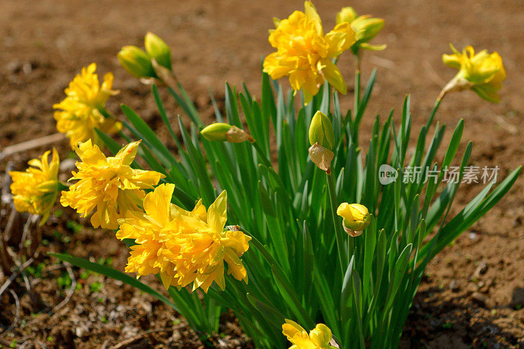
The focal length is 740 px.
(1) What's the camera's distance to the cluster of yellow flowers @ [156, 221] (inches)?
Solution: 19.0 inches
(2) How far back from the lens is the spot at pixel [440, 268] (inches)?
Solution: 29.5 inches
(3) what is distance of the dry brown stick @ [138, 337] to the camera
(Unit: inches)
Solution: 25.8 inches
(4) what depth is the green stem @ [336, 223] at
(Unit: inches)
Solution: 20.5 inches
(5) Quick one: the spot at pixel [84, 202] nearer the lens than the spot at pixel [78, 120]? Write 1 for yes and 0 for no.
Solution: 1
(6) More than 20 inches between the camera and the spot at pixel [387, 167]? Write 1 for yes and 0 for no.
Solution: 1
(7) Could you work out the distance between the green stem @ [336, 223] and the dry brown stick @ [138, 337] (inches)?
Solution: 9.4 inches
